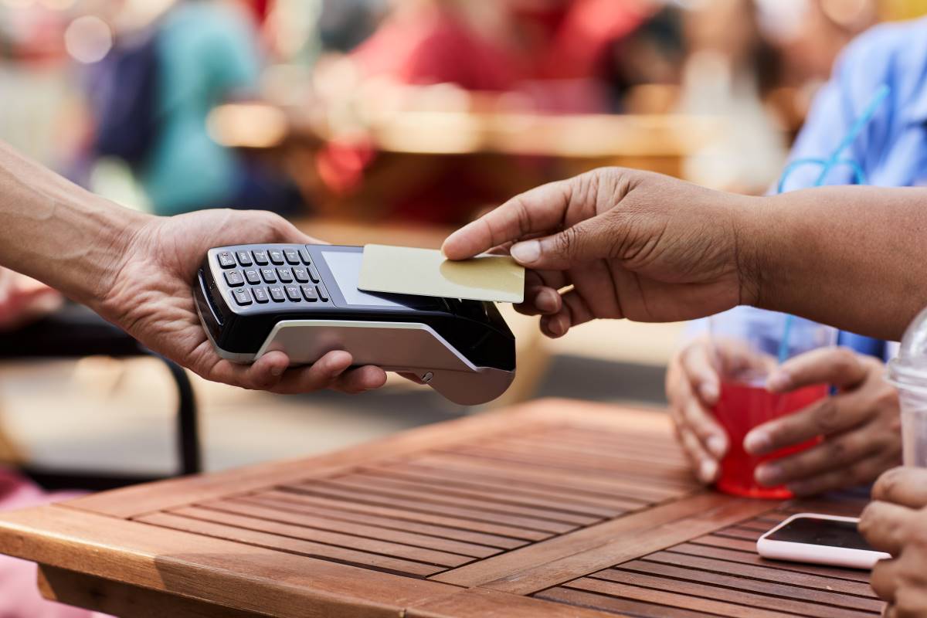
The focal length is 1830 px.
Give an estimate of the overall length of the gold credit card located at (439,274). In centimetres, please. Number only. 8.6
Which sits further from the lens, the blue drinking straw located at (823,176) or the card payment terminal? blue drinking straw
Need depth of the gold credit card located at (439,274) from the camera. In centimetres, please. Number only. 97.0
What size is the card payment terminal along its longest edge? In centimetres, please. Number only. 17.2
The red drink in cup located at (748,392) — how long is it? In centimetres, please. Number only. 11.0
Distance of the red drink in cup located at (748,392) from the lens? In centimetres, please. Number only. 109.0
